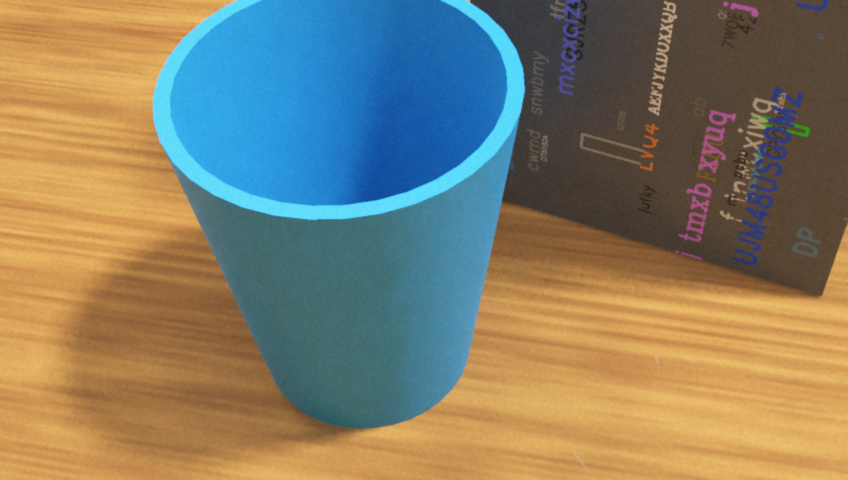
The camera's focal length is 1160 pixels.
Prompt: So how far away from us is the cup seen at [348, 136] in this picture? Give it in millimetres.
Response: About 251 mm

Prompt: Judge whether point [246, 12] lies more than 130 mm away from the camera. True or false?
Response: True

Prompt: Tell me the distance from the viewpoint to point [627, 158]. Give it in millimetres.
Response: About 263 mm

Prompt: Next: point [809, 17] or point [152, 92], which is closer to the camera?
Response: Point [809, 17]

Prompt: Can you tell how far point [504, 264] is from the camera? Give it in millimetres.
Response: About 279 mm

Prompt: i need the depth for point [417, 40]
Give it in millimetres.
Response: About 232 mm

Prompt: Range to point [245, 115]? Give it in millimetres.
Response: About 235 mm

